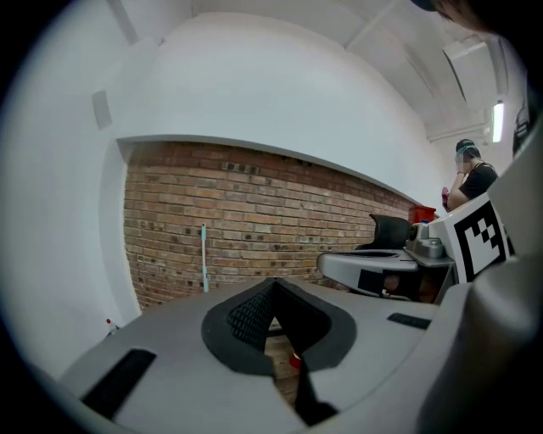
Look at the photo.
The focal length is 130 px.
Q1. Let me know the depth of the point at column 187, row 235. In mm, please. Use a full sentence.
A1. In camera coordinates, the point at column 187, row 235 has a depth of 678mm.

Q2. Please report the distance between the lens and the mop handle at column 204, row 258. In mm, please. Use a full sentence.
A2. The estimated depth of the mop handle at column 204, row 258 from the camera is 648mm.

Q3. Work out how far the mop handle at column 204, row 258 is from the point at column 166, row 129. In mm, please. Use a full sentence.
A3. distance from the mop handle at column 204, row 258 to the point at column 166, row 129 is roughly 728mm

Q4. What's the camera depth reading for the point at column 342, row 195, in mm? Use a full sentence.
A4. The z-distance from the camera to the point at column 342, row 195 is 914mm.

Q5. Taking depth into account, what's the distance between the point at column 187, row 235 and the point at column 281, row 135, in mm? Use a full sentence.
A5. In the real scene, the point at column 187, row 235 and the point at column 281, row 135 are separated by 775mm, point to point.

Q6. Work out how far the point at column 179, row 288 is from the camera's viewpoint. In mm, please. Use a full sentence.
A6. The distance between the camera and the point at column 179, row 288 comes out to 678mm.

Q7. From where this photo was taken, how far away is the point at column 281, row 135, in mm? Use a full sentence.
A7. The picture puts the point at column 281, row 135 at a depth of 611mm.

